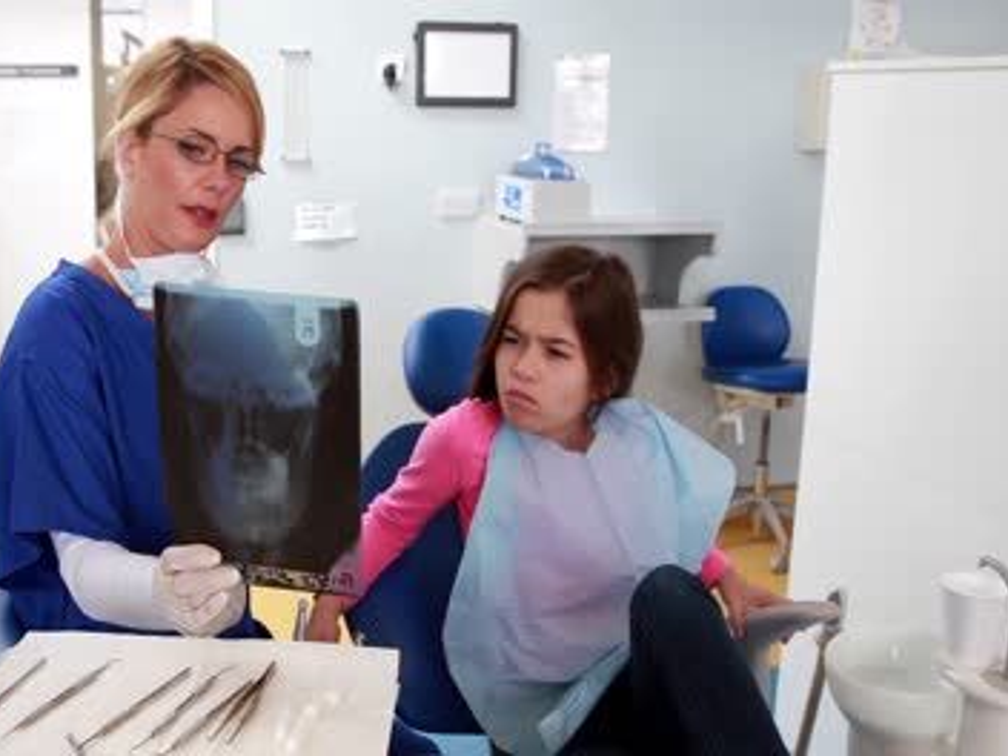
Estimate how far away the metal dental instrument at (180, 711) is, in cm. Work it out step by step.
Endpoints: (131, 755), (223, 666)
Physical size ≈ 10.2 cm
Size in pixels = sqrt((223 - 131)^2 + (755 - 666)^2) = 128 px
Focal length ≈ 1110 px
Distance = focal length * physical size / size in pixels = 1110 * 10.2 / 128 = 88.5 cm
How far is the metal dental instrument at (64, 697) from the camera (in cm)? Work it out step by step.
Endpoints: (10, 731), (112, 662)
Physical size ≈ 9.7 cm
Size in pixels = sqrt((112 - 10)^2 + (731 - 662)^2) = 123 px
Distance = focal length * physical size / size in pixels = 1110 * 9.7 / 123 = 87.5 cm
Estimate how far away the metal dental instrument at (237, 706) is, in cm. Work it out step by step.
Endpoints: (272, 660), (225, 740)
Physical size ≈ 7.4 cm
Size in pixels = sqrt((272 - 225)^2 + (740 - 660)^2) = 93 px
Distance = focal length * physical size / size in pixels = 1110 * 7.4 / 93 = 88.3 cm
